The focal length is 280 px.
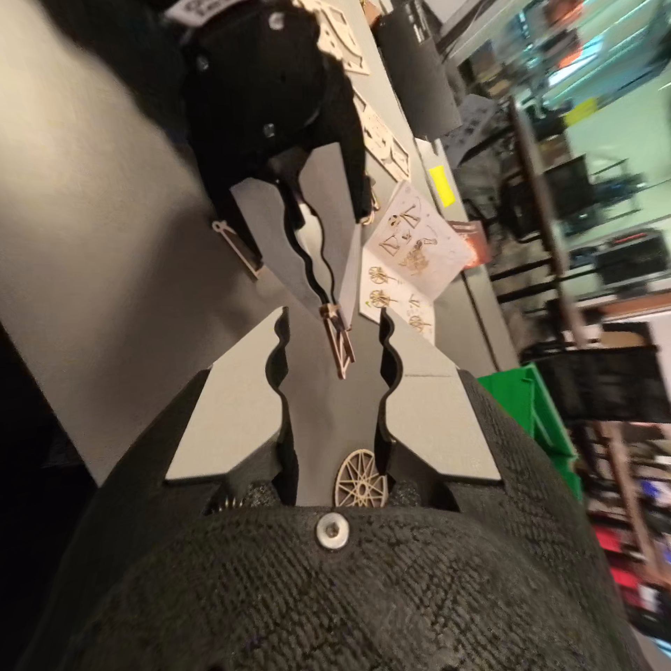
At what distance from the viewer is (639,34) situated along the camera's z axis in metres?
4.073

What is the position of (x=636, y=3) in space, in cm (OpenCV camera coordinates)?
(422.1, -465.2, 394.3)

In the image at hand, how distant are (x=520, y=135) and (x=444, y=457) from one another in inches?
100.57

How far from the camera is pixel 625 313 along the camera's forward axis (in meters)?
3.765

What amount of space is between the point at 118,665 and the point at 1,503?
17.7 cm

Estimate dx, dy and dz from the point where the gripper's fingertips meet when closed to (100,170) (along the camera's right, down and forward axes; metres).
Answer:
(-0.137, -0.083, 0.012)

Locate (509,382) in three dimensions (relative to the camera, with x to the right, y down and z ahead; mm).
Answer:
(228, 62, 369)

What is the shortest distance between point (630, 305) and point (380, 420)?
533.2cm

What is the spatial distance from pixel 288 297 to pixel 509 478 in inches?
8.05

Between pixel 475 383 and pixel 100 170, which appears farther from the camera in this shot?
pixel 100 170

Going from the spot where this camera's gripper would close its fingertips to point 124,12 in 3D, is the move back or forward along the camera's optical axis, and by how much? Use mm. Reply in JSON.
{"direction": "forward", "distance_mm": 41}

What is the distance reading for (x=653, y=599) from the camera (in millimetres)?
3545

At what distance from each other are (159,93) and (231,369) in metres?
0.231

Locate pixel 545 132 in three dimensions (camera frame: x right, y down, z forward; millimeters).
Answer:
(3373, -3255, 4525)

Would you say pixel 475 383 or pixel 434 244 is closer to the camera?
pixel 475 383

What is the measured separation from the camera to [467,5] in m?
3.673

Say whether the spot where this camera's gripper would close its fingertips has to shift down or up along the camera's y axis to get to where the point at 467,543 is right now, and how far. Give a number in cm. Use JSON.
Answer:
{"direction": "down", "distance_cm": 4.9}

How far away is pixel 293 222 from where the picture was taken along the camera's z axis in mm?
173

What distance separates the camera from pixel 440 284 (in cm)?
41.8

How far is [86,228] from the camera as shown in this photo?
15.4 cm

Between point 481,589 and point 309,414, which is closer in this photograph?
point 481,589

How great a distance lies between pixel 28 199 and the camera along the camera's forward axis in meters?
0.140

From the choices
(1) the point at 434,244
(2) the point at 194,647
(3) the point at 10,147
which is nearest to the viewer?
(2) the point at 194,647

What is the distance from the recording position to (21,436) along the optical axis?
14.5cm

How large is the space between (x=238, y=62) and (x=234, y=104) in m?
0.017

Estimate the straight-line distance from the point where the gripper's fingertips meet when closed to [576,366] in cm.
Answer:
220.0

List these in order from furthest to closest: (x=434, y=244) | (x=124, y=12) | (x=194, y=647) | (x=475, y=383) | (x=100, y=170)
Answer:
(x=434, y=244) > (x=124, y=12) > (x=100, y=170) > (x=475, y=383) > (x=194, y=647)
